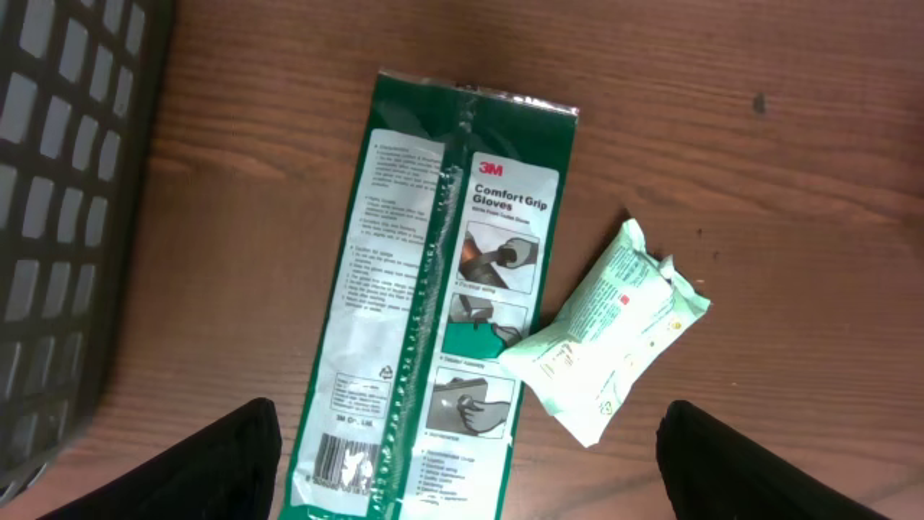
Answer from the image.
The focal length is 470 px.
Question: Before I pick it up, is the barcode located at (348, 457) wider than 0.9 inches?
Answer: yes

Question: Distance of the barcode located at (348, 457) relative to the green glove pack located at (402, 454), in inches? Leave out the unit.
Answer: 1.2

